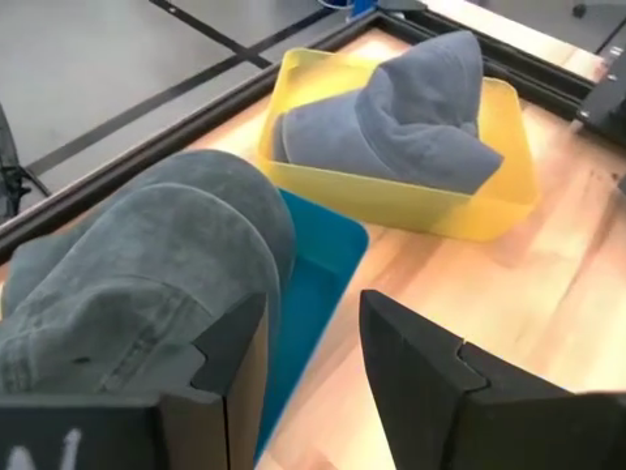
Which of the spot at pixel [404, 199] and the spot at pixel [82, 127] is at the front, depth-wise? The spot at pixel [404, 199].
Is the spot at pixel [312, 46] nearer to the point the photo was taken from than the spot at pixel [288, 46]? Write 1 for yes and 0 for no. 1
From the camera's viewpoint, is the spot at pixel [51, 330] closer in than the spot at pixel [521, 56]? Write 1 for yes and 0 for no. 1
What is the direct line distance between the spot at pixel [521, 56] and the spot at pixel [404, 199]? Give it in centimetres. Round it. 37 cm.
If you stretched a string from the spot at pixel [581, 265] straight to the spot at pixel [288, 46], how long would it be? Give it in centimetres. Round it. 203 cm.
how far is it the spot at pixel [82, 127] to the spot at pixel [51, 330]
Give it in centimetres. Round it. 173 cm.
